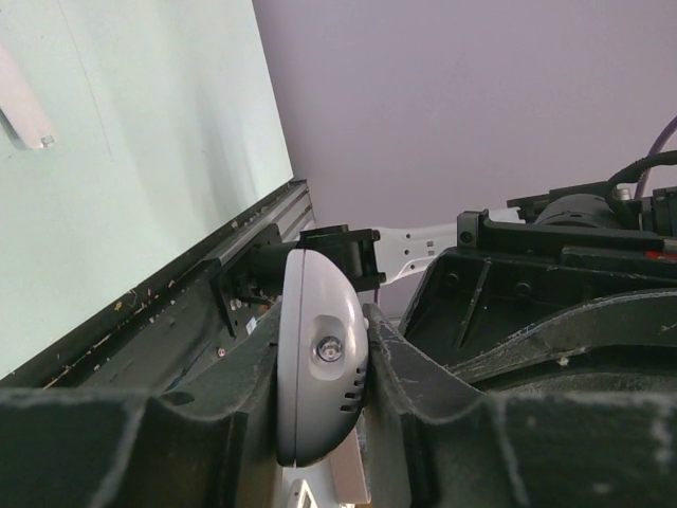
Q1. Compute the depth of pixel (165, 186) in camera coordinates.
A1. 16.0 in.

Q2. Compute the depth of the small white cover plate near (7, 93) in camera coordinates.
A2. 10.3 in.

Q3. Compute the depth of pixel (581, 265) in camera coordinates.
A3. 6.9 in.

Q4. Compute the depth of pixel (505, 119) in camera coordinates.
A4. 27.9 in.

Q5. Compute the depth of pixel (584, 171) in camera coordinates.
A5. 28.1 in.

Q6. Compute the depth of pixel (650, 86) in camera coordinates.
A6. 25.9 in.

